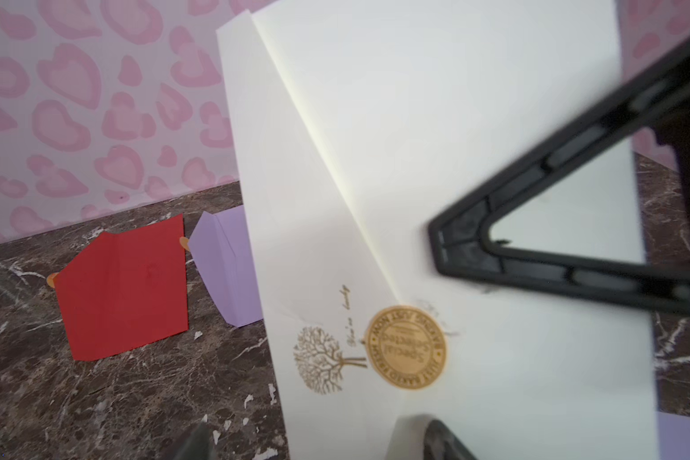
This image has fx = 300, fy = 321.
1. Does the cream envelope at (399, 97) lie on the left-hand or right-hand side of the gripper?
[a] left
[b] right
b
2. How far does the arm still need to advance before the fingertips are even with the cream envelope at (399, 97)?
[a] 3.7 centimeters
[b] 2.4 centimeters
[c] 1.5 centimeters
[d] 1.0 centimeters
a
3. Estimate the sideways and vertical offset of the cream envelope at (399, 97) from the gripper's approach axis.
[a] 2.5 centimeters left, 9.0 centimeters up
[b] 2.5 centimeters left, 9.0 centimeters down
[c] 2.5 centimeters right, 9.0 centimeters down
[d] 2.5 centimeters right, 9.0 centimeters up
d
